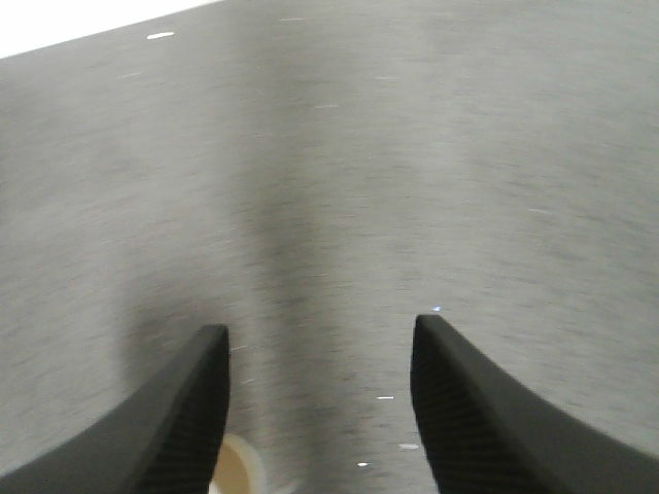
Prompt: How far is the surface at (357,252) from where the picture was taken (inches)?
Response: 14.2

Prompt: depth of the surface at (83,216)
[inches]
Response: 15.8

Prompt: Which is further into the scene, the surface at (332,478) or the surface at (224,36)?
Response: surface at (224,36)

Prompt: depth of the surface at (505,32)
[inches]
Response: 15.4

Prompt: Camera-to-surface at (517,361) range (inches)?
Response: 12.8

Prompt: how far away is the surface at (28,359) from the camera in this shot
[inches]
Response: 14.8

Prompt: If you stretched a string from the surface at (505,32) straight to the surface at (224,36), how long would it be (inches)?
Response: 8.8

